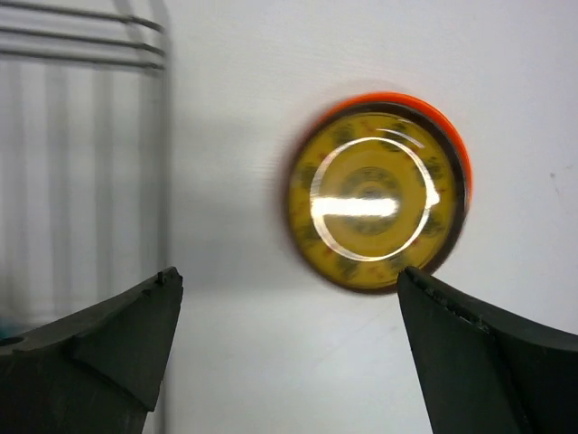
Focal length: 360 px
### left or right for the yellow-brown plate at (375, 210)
Right.

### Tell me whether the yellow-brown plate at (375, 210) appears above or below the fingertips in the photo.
Above.

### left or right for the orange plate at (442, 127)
Right.

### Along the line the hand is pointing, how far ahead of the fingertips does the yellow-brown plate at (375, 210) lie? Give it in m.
0.120 m.

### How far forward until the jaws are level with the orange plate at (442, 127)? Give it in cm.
17.0 cm.

